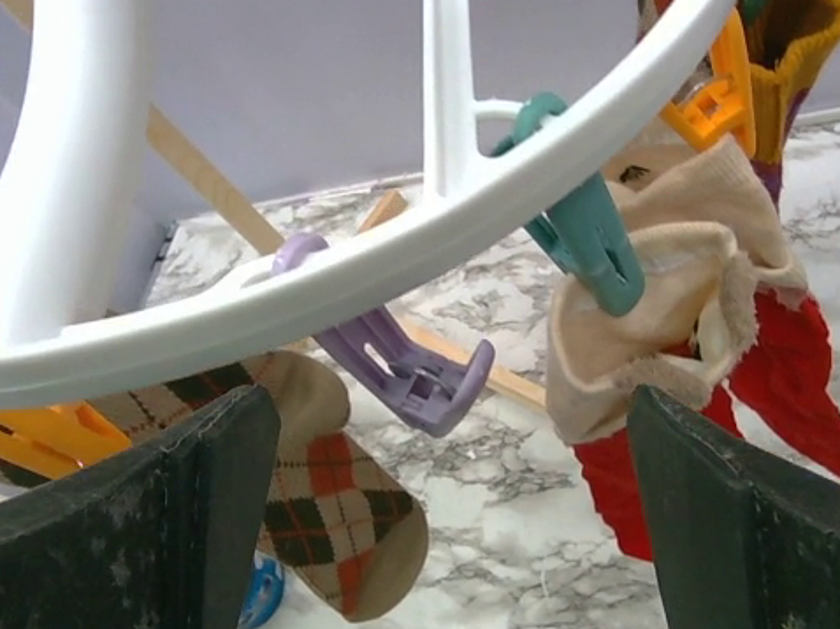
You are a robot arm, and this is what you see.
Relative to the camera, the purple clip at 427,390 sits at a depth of 6.2 inches.
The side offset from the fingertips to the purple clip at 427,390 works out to 0.2 inches to the left.
